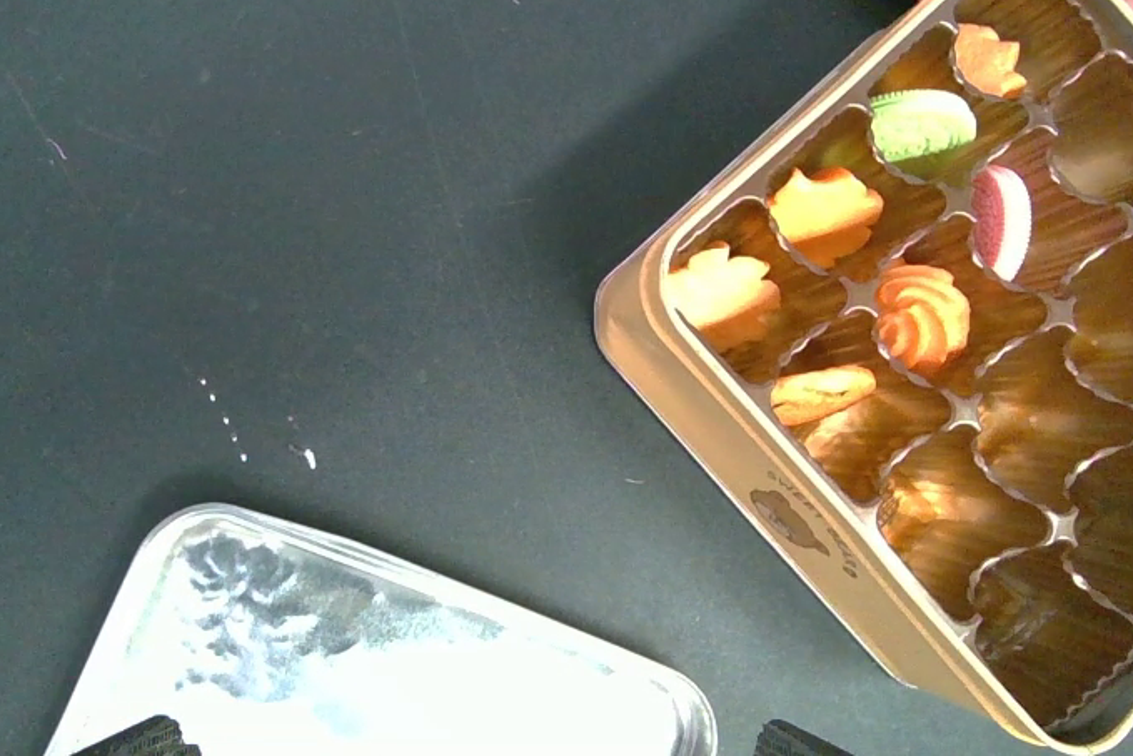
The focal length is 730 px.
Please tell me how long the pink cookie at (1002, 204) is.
0.036 m end to end.
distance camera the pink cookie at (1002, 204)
The camera is 0.216 m from the pink cookie at (1002, 204).
